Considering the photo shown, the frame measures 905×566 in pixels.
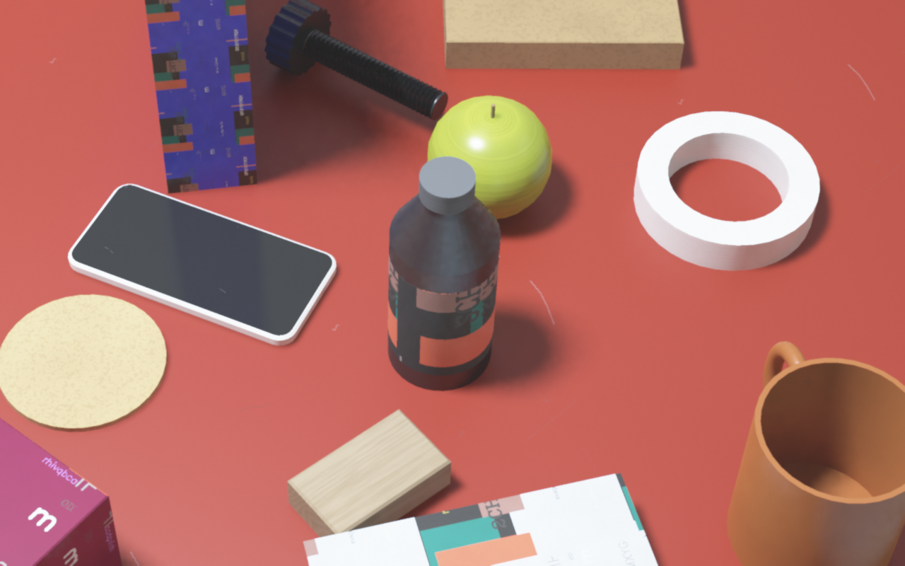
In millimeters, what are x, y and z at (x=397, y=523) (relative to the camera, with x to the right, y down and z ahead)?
(-29, 127, 1003)

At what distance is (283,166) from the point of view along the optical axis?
47.45 inches

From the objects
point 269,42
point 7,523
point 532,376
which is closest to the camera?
point 7,523

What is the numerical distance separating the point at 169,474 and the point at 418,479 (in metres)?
0.141

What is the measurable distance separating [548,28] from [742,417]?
0.315 m

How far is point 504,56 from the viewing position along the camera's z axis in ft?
4.131

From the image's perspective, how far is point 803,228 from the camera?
3.822 ft

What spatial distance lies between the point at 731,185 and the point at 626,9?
0.150 m

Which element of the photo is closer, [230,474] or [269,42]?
[230,474]

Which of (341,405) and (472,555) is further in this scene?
(341,405)

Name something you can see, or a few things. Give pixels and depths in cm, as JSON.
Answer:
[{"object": "bottle", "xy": [442, 280], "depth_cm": 102.0}, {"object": "bolt", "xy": [314, 44], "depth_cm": 123.5}]

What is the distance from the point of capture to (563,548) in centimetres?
99.7

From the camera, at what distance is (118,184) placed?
1.191m

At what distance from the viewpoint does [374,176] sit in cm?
120.2

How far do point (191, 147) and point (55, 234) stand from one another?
0.099 m

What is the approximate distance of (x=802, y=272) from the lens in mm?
1164

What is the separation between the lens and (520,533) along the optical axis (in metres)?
1.002

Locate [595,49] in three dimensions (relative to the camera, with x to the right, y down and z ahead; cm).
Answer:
(9.5, -15.4, 125.7)
